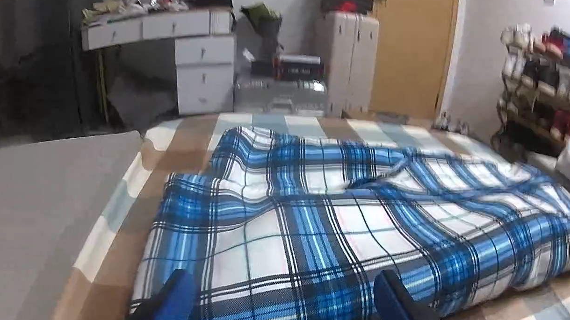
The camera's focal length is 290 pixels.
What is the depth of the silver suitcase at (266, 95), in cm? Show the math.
Real size ≈ 48.4 cm
Endpoints: (233, 93), (327, 99)
Apparent size = √((327 - 233)² + (99 - 93)²) = 94 px
Distance from the camera = focal length × real size / apparent size = 290 × 48.4 / 94 = 149.3 cm
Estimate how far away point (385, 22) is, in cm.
178.7
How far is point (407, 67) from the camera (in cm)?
201.0
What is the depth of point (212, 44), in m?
1.41
